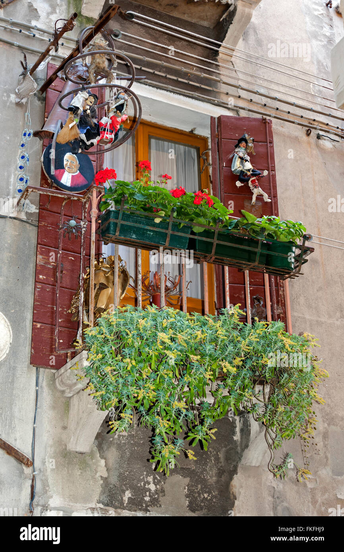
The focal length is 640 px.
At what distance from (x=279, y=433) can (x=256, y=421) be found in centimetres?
62

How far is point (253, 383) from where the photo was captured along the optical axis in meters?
5.02

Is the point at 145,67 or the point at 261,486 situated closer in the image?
the point at 261,486

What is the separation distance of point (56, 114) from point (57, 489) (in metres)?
3.18

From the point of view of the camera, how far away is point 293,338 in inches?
201

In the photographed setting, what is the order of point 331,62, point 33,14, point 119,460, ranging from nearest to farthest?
point 331,62 < point 119,460 < point 33,14

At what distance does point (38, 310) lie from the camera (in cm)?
523

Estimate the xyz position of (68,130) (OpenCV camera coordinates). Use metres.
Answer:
(-0.86, -1.21, 5.32)

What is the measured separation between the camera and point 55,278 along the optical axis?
5.39 metres

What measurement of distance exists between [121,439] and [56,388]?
698 millimetres

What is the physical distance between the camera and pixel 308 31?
8.34m

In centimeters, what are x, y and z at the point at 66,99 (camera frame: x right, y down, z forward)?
(-95, -158, 573)

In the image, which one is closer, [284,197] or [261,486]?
[261,486]

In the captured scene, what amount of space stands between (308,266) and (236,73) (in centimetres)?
248

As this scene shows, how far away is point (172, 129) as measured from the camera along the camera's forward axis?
740 centimetres

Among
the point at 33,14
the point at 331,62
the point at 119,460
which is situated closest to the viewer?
the point at 331,62

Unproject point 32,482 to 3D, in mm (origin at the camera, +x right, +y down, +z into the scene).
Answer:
(-1046, 1546, 4781)

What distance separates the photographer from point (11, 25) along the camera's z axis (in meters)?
6.20

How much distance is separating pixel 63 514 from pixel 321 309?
11.1 feet

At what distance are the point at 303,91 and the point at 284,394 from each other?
4.37 meters

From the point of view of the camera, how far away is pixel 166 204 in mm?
5266

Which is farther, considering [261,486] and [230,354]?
[261,486]

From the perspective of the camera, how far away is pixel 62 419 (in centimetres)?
509
